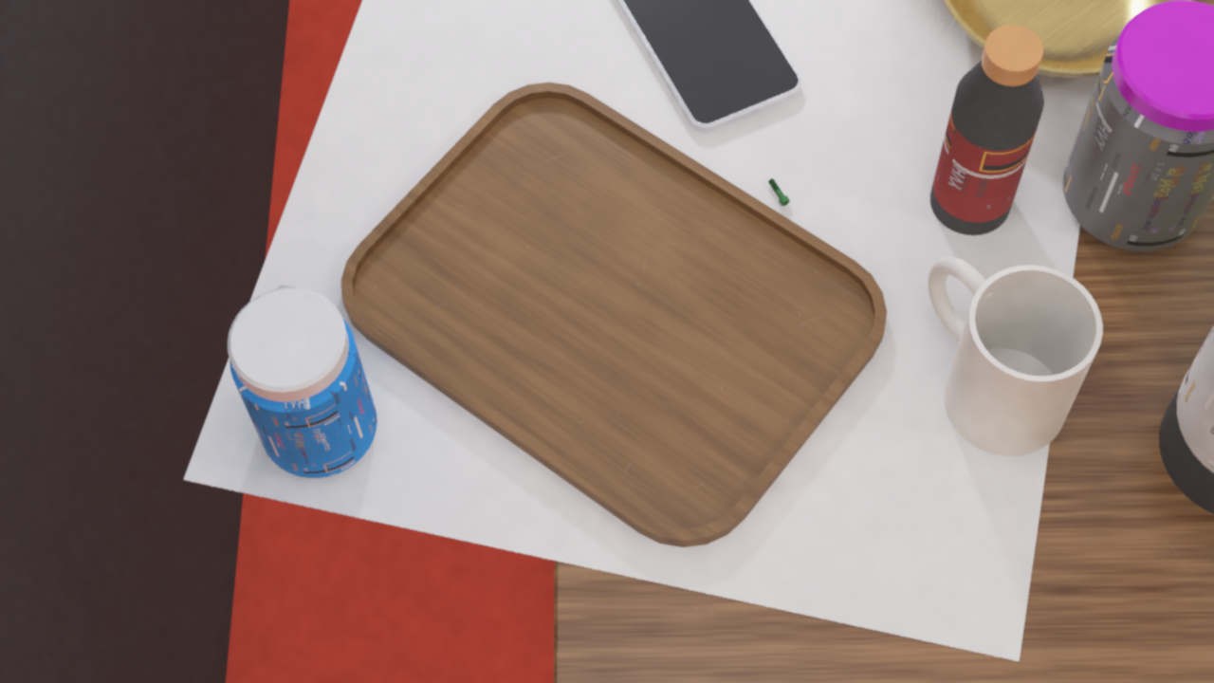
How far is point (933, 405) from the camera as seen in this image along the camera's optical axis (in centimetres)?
102.9

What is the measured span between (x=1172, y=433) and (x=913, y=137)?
0.244 m

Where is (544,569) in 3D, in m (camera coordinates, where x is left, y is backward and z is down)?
(0.062, -1.823, 0.226)

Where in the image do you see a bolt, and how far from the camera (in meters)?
(779,193), 1.090 meters

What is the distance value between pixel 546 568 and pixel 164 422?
1.441 feet

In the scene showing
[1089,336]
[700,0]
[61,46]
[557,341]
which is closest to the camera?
[1089,336]

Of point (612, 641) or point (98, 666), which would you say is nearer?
point (612, 641)

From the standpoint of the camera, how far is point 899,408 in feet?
3.374

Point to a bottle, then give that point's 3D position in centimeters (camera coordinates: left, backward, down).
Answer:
(989,134), at (-20.6, -98.9, -11.1)

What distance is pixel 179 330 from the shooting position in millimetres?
1618

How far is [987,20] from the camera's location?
114.6cm

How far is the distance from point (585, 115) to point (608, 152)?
0.100 feet

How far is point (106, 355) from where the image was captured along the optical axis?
1394 mm

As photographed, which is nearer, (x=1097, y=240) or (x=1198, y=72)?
(x=1198, y=72)

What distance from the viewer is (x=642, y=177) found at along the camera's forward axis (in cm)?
110.0

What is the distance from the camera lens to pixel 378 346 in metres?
1.051

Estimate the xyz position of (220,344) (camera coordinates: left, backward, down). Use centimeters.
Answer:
(37.3, -177.5, 0.3)

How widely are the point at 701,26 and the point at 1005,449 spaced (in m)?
0.332

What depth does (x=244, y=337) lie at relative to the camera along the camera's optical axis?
0.934m
